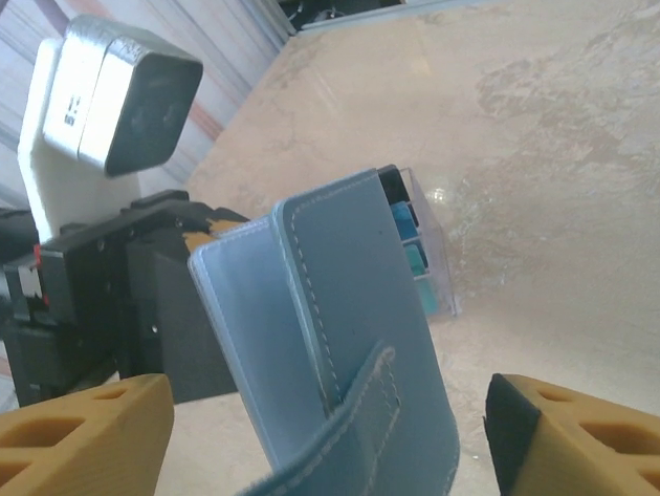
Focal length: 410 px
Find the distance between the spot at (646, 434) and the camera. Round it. The spot at (646, 434) has a depth from the camera of 7 cm.
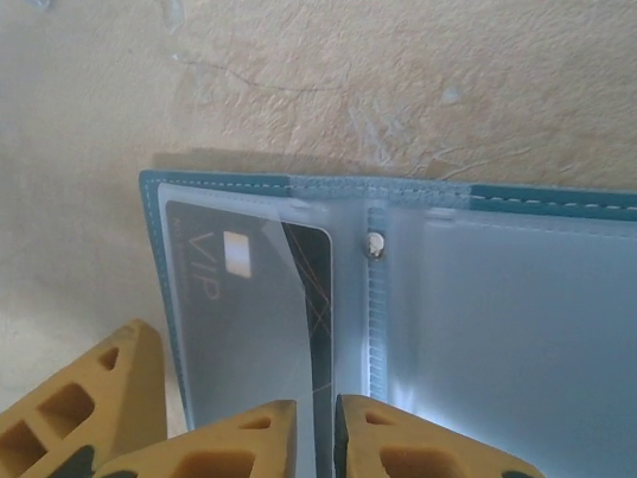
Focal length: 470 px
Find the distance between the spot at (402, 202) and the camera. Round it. The spot at (402, 202) has a depth from the camera of 10 cm.
